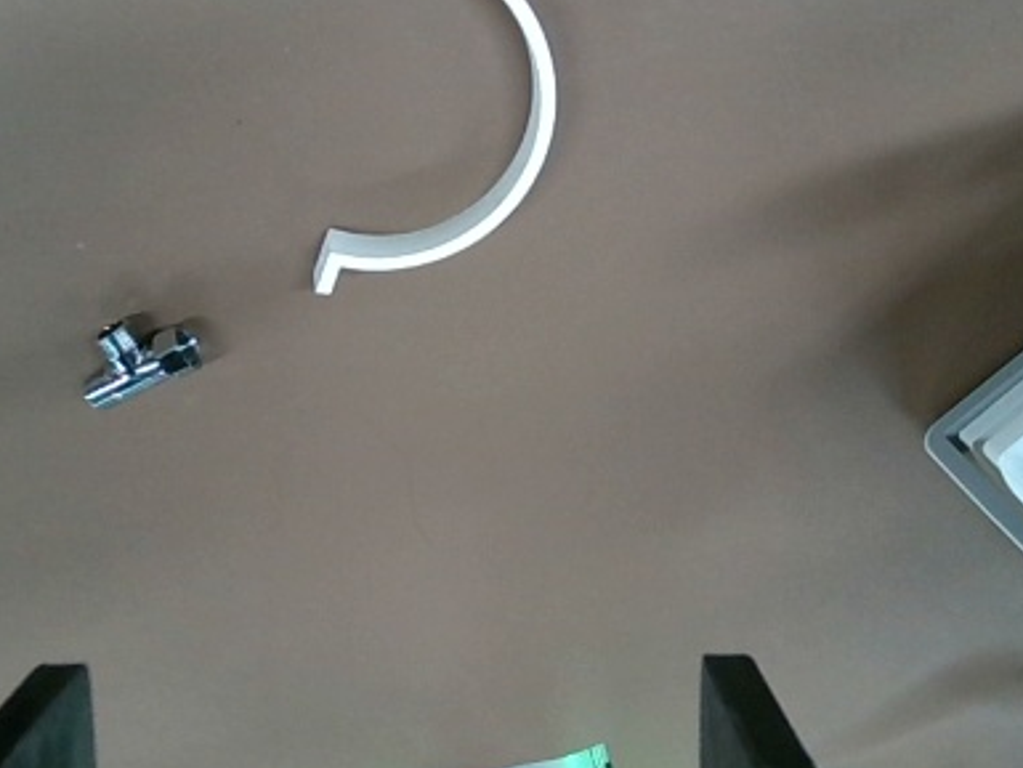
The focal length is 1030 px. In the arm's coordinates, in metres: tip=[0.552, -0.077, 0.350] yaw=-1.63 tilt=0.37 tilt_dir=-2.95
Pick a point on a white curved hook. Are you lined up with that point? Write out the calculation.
White curved hook: pixel (368, 253)
Spot straight below the gripper: (369, 101)
Gap right in the image: about -0.006 m
Gap up in the image: about -0.071 m
Image right, in the arm's axes = (cos(yaw), sin(yaw)) = (cos(-1.63), sin(-1.63)) = (-0.059, -0.998)
Image up, in the arm's axes = (-sin(yaw), cos(yaw)) = (0.998, -0.059)
Move = gap right * image right + gap up * image up = -0.006 * (-0.059, -0.998) + (-0.071) * (0.998, -0.059) = (-0.071, 0.010) m
New position = tip + move = (0.552, -0.077) + (-0.071, 0.010) = (0.481, -0.067) m
Length of the move = sqrt((-0.071)^2 + 0.010^2) = 0.072 m
Lined up (within 0.02 m)? 0.072 >= 0.02, so no
